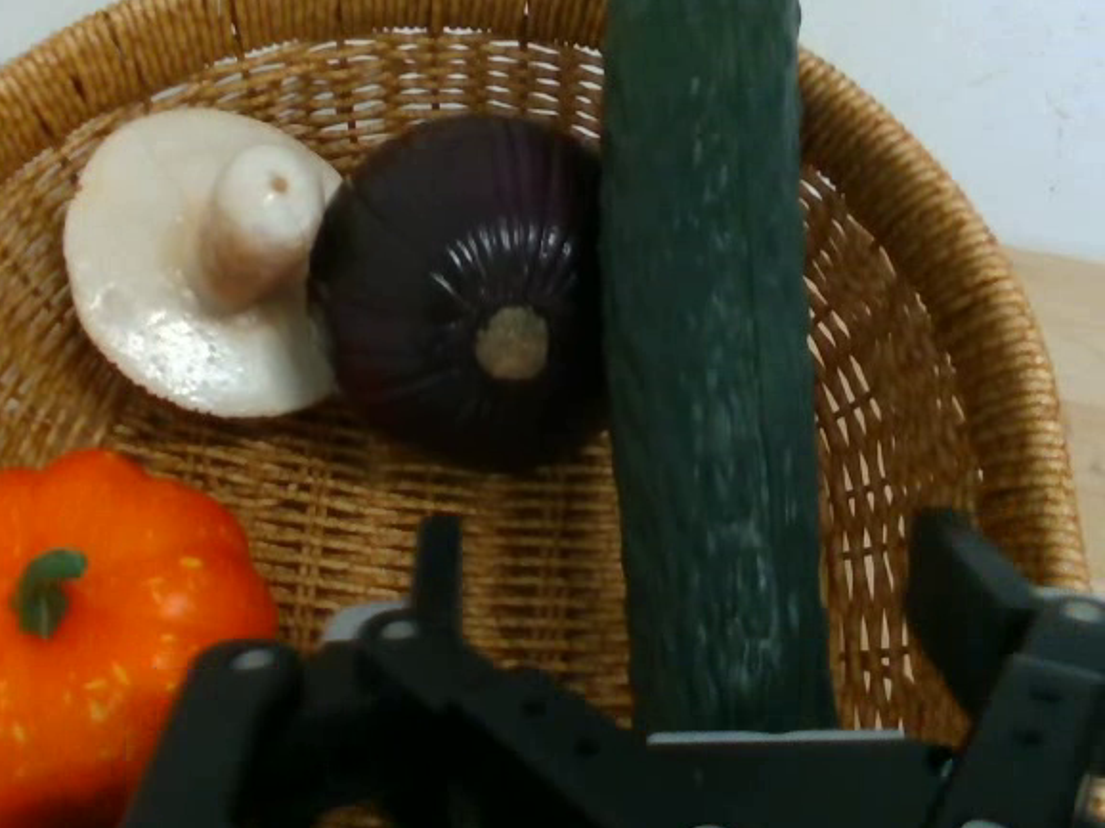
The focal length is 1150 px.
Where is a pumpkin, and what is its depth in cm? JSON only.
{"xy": [44, 647], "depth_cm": 22.9}
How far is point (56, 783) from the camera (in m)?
0.225
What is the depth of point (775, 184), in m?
0.219
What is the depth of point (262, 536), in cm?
29.4
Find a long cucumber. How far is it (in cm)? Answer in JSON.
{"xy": [710, 348], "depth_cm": 20.8}
